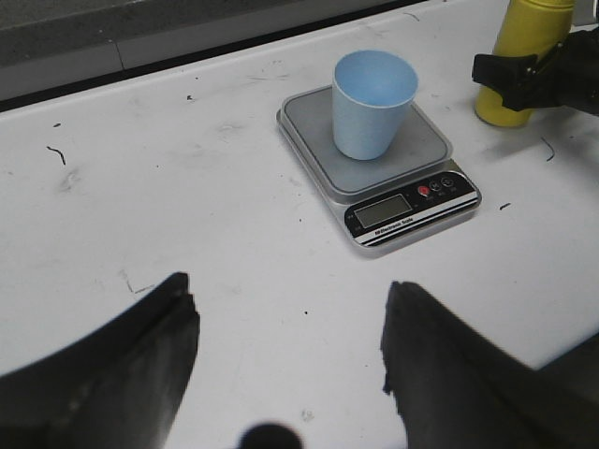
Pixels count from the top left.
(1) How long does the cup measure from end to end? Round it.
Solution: 0.10 meters
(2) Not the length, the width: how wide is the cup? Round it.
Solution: 0.07 meters
